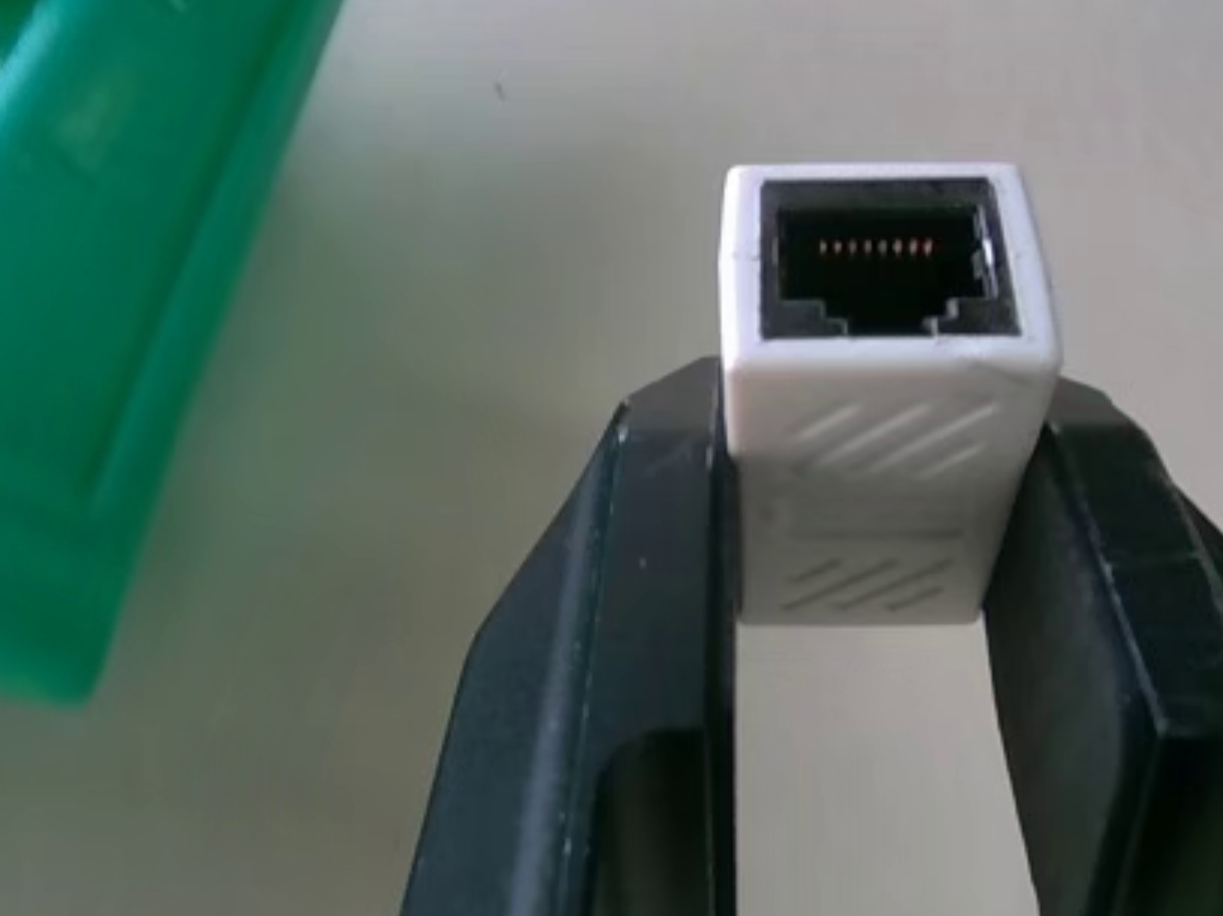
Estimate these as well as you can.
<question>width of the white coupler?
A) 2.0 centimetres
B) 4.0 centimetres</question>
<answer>A</answer>
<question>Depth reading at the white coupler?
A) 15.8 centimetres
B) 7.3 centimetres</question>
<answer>B</answer>
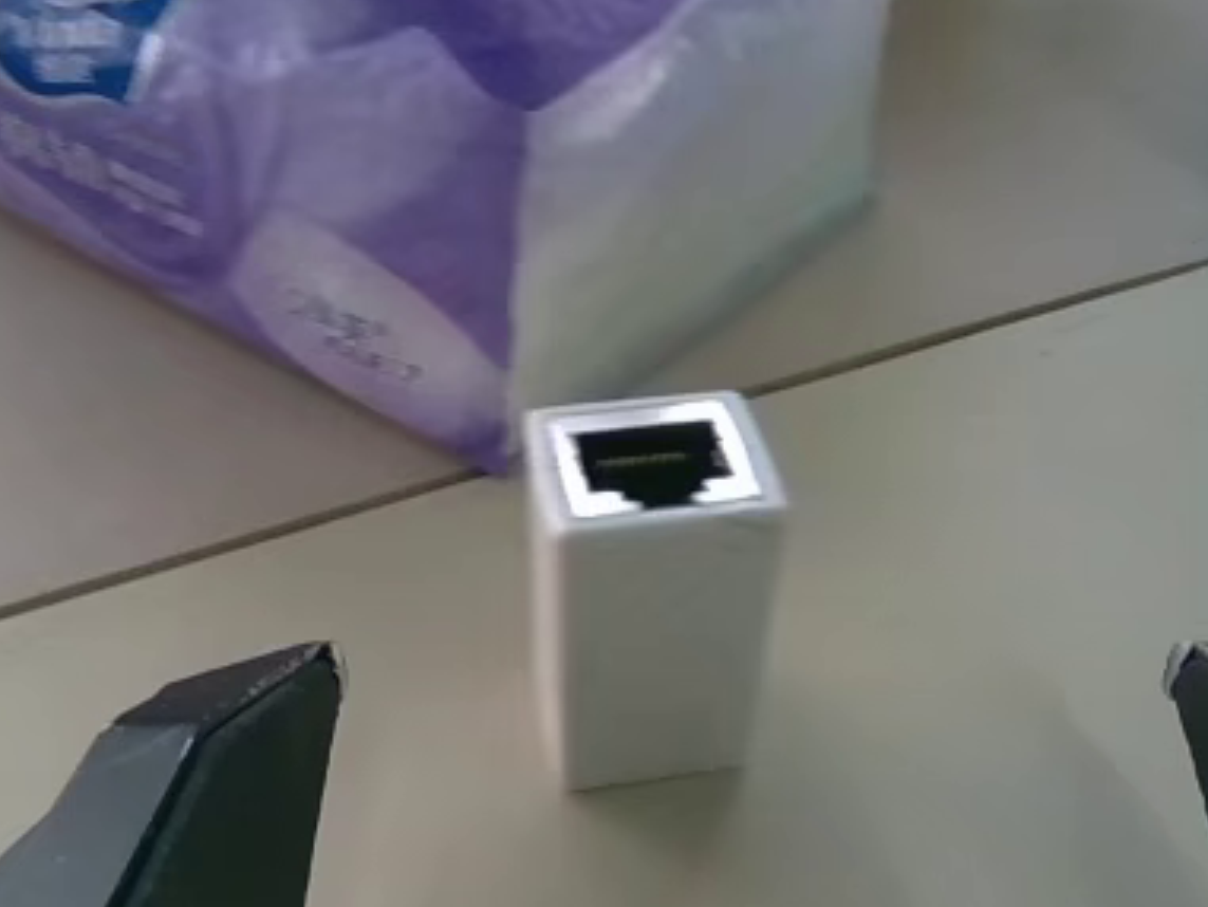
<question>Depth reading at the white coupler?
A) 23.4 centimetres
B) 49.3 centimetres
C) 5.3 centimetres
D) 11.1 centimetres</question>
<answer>D</answer>
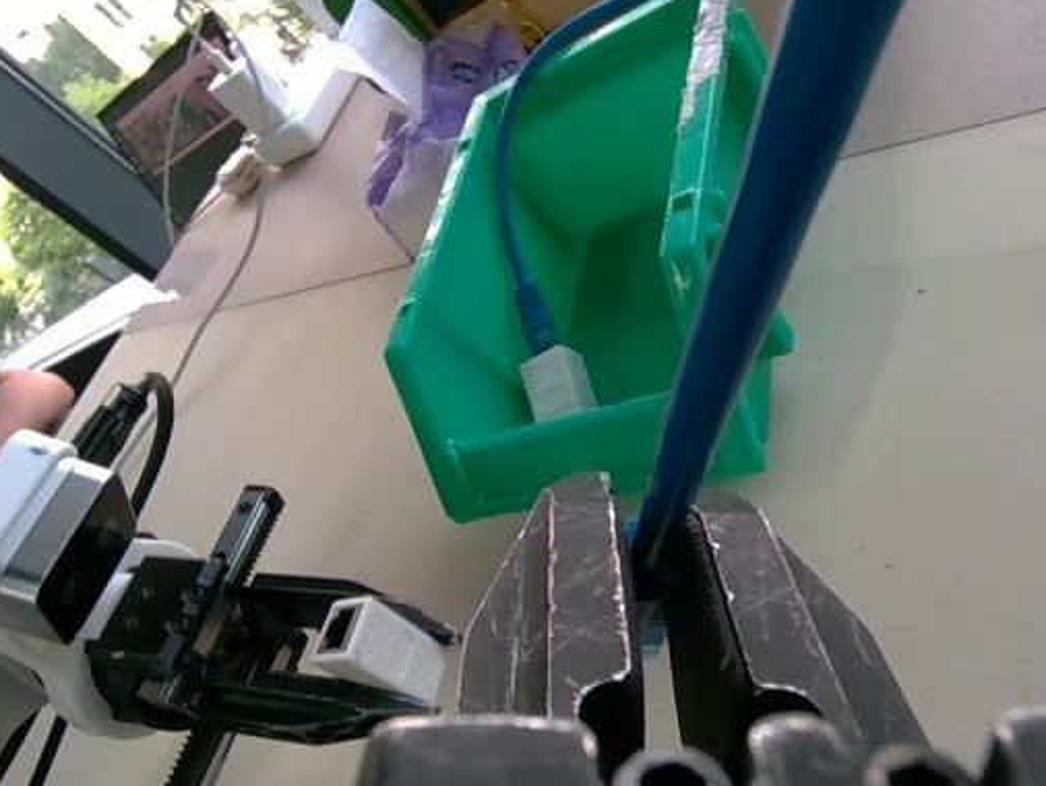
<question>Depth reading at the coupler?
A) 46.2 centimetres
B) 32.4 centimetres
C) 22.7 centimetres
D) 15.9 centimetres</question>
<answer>C</answer>
